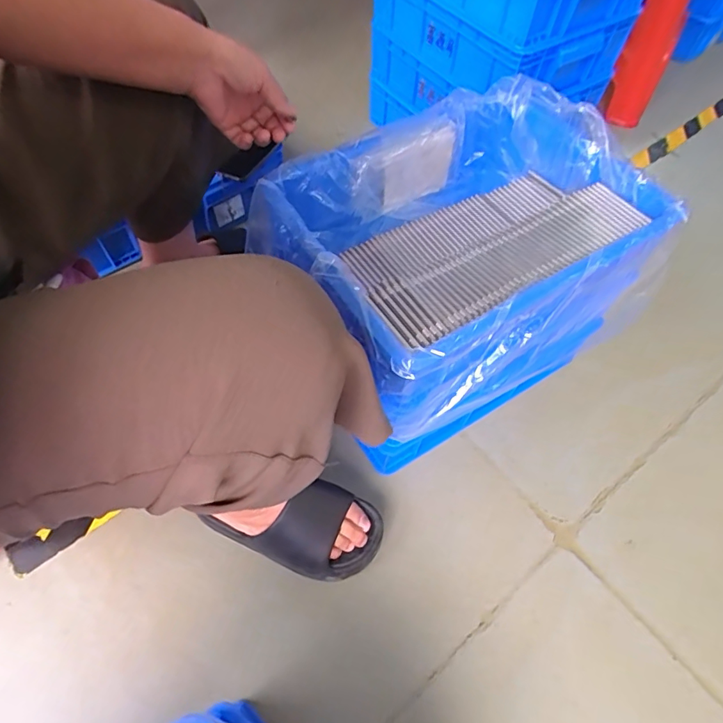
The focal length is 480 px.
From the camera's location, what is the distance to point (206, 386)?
0.242 metres

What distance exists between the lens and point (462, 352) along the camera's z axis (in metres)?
0.443

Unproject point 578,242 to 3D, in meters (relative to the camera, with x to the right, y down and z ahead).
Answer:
(0.250, -0.137, 0.547)

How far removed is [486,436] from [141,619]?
52.4cm

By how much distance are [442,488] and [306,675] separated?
0.287 meters

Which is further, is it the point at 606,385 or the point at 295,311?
the point at 606,385

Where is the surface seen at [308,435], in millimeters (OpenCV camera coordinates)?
(-31, 44, 283)

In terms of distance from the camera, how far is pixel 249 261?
0.899 feet

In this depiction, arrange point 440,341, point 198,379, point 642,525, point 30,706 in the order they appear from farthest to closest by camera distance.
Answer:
point 642,525 > point 30,706 > point 440,341 > point 198,379

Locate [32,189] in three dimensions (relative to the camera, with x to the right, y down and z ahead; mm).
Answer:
(-305, -159, 440)

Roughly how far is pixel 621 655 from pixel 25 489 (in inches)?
25.93

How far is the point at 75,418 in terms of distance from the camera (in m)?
0.253

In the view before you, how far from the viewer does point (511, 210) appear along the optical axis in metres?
0.622

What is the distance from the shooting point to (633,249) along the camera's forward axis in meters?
0.519

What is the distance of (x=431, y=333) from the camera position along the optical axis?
46.2 centimetres

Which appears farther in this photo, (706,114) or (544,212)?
(706,114)

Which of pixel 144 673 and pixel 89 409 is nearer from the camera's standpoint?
pixel 89 409

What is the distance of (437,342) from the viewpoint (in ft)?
1.434

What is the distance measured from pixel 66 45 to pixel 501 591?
0.718 meters

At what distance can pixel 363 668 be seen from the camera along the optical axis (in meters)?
0.573

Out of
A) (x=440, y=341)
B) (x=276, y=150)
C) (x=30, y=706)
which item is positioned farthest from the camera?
(x=276, y=150)

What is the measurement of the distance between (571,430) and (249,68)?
64.7cm

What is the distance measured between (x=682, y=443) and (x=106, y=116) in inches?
34.10
